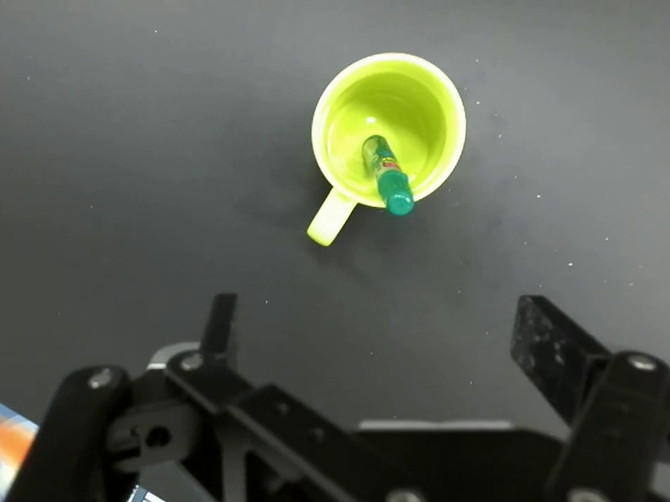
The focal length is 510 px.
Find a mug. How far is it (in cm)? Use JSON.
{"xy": [417, 114], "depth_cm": 36.6}
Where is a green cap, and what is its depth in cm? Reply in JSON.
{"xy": [395, 194], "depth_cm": 26.7}
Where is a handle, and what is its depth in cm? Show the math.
Pixel: (331, 218)
Opposite edges: (316, 242), (344, 196)
Size in pixels = sqrt((344 - 316)^2 + (242 - 196)^2) = 54 px
Physical size ≈ 3.5 cm
Distance from the camera = focal length * physical size / size in pixels = 510 * 3.5 / 54 = 33.1 cm
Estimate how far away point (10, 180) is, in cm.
42.1
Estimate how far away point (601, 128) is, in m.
0.370
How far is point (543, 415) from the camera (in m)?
0.402
